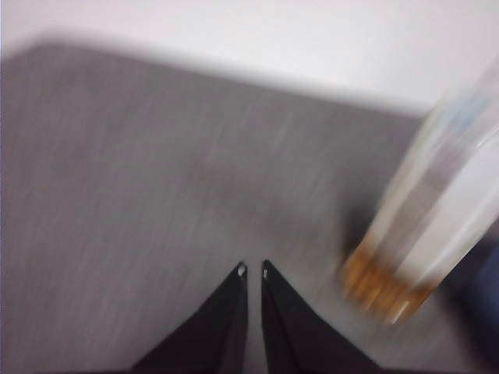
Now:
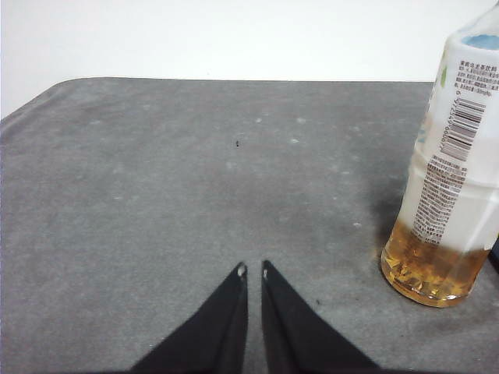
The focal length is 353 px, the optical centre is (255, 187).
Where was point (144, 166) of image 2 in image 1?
[125, 146]
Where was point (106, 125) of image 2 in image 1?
[88, 96]
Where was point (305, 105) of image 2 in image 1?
[291, 107]
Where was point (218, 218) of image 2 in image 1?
[195, 210]
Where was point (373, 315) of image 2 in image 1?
hidden
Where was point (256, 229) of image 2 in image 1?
[230, 226]
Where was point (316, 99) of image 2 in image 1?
[303, 102]
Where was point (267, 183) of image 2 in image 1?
[245, 181]
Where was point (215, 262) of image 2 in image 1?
[187, 253]
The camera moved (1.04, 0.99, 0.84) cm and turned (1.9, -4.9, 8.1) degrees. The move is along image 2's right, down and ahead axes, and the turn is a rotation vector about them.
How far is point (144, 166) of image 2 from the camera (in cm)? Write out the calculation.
Match in image 1: (125, 146)
Lens distortion: small
Without the rotation = (125, 146) rotated by (-1.9, 4.9, -8.1) degrees = (155, 175)
Shift in x = 155 − 144 = 11 px
Pixels from centre = 155 − 255 = -100 px
Depth = (focal length × move right − pixels from centre × move ahead) ÷ shift = (353 × 1.04 − (-100) × 0.84) ÷ 11 = (367.12 − (-84)) ÷ 11 = 451.12 ÷ 11 = 41.0 cm
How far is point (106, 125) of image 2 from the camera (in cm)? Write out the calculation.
Match in image 1: (88, 96)
Lens distortion: small
Without the rotation = (88, 96) rotated by (-1.9, 4.9, -8.1) degrees = (115, 133)
Shift in x = 115 − 106 = 9 px, too small to triangulate
Depth ≈ 51.0 cm
